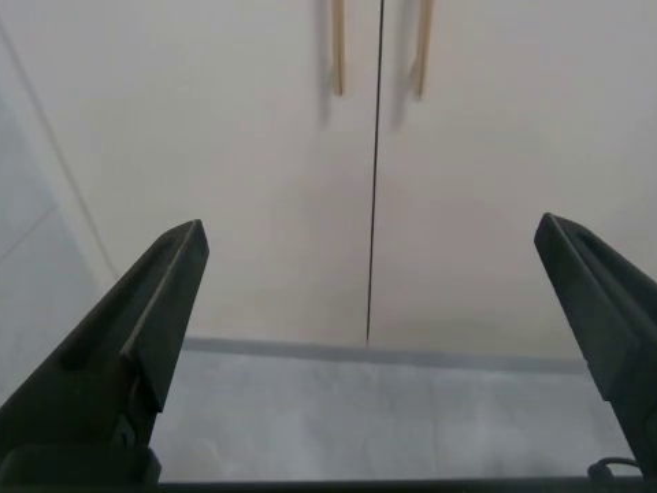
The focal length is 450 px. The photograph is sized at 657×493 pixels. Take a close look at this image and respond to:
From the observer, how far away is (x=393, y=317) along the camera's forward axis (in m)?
0.72

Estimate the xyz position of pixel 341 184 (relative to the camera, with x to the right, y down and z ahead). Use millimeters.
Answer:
(16, -78, 561)

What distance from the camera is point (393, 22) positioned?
431mm

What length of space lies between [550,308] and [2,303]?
0.75 meters

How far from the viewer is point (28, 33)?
18.61 inches

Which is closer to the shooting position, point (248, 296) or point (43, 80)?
point (43, 80)

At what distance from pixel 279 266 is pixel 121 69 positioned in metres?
0.32

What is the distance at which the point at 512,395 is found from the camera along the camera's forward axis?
822 millimetres

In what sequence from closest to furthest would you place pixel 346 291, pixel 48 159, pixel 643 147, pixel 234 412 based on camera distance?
pixel 643 147 → pixel 48 159 → pixel 346 291 → pixel 234 412

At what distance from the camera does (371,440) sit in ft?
2.54

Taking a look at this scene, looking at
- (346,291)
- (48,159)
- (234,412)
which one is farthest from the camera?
(234,412)

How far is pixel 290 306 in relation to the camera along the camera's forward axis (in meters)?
0.72

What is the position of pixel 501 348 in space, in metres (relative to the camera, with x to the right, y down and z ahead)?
(0.295, 0.174, 0.752)

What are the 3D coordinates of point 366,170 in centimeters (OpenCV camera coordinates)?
(4.5, -9.2, 54.4)

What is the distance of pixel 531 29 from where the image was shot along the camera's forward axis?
42.2 centimetres

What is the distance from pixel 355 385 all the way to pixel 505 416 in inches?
10.99

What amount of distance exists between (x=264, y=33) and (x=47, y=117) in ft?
0.95

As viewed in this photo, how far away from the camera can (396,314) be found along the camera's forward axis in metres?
0.72

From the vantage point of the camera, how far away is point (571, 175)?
52.1 cm

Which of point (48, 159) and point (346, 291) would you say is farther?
point (346, 291)

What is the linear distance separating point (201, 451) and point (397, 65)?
0.69m

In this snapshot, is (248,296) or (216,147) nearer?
(216,147)

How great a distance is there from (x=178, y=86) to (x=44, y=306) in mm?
356
